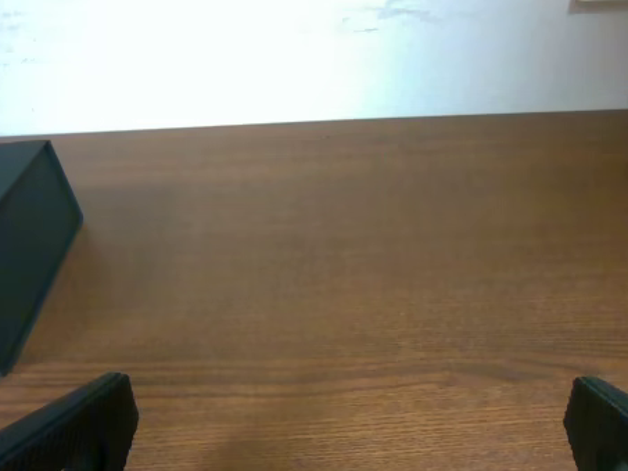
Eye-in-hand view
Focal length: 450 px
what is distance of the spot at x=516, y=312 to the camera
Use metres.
about 0.315 m
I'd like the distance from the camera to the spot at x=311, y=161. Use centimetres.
about 52.0 cm
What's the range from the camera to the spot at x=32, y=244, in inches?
about 13.9 in
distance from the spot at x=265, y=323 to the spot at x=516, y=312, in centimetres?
about 18.1 cm
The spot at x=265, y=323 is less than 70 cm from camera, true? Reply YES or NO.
YES
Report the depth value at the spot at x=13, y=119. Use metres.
about 0.611 m
